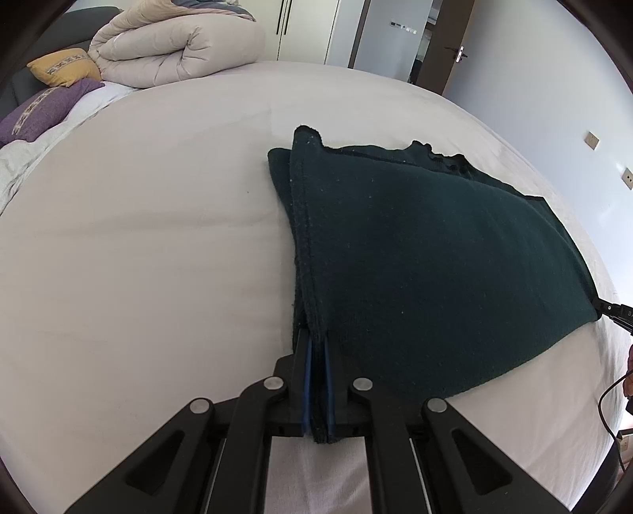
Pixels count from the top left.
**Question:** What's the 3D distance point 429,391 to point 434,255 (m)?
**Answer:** Looks like 0.099 m.

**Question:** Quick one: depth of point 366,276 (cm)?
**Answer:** Close to 15.0 cm.

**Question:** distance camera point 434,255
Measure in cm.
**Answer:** The depth is 16.8 cm.

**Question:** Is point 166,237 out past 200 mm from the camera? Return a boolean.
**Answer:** false

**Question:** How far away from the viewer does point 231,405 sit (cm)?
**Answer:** That's 6.9 cm.

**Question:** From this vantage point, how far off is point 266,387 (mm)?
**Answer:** About 75 mm.

